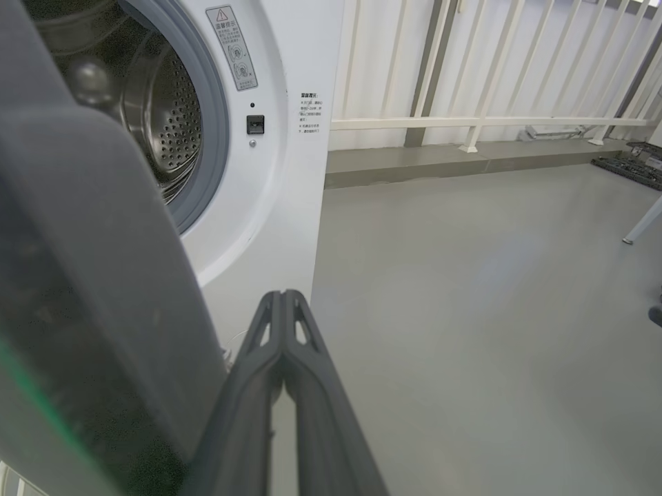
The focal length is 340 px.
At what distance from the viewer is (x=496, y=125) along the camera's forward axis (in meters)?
1.683

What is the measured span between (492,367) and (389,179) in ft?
3.073

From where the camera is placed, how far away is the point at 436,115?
1.588 m

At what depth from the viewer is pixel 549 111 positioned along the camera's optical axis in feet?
6.085

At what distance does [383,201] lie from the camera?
1.323 metres

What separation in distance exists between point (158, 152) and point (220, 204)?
31.5 centimetres

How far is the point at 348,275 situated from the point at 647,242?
113.4cm

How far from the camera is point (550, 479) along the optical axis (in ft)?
1.820

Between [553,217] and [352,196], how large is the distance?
760mm

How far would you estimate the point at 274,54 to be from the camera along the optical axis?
0.346 meters

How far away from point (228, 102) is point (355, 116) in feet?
3.789

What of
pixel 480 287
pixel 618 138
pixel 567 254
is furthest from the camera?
pixel 618 138

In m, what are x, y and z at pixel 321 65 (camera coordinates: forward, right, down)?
(0.369, -0.010, -0.200)

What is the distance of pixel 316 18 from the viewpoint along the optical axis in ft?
1.116

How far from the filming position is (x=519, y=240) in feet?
3.897

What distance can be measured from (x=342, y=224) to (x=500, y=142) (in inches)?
48.65

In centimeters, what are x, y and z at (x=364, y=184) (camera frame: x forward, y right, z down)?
(144.6, 13.8, -26.4)

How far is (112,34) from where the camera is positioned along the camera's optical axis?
49.0cm

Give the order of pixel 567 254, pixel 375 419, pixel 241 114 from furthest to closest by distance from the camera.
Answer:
1. pixel 567 254
2. pixel 375 419
3. pixel 241 114

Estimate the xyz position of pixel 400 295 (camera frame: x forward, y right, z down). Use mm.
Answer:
(876, 170, 119)

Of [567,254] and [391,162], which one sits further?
[391,162]

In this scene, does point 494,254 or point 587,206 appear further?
point 587,206

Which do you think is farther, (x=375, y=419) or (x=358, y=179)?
(x=358, y=179)
